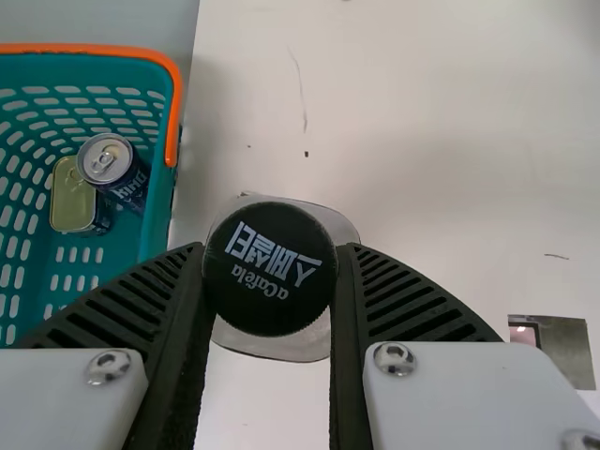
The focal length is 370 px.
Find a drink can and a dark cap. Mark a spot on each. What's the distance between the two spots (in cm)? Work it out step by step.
Drink can: pixel (132, 186), depth ≈ 36.7 cm
Dark cap: pixel (270, 272), depth ≈ 10.5 cm
Offset in the image plane ≈ 16.8 cm
Depth offset = 36.7 - 10.5 = 26.2 cm
Distance = √(offset in the image plane² + depth offset²) = √(16.8² + 26.2²) = 31.1 cm
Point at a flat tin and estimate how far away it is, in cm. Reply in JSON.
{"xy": [71, 201], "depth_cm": 45.0}
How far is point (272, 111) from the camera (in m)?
0.39
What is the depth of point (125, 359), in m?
0.07
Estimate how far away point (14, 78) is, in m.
0.38
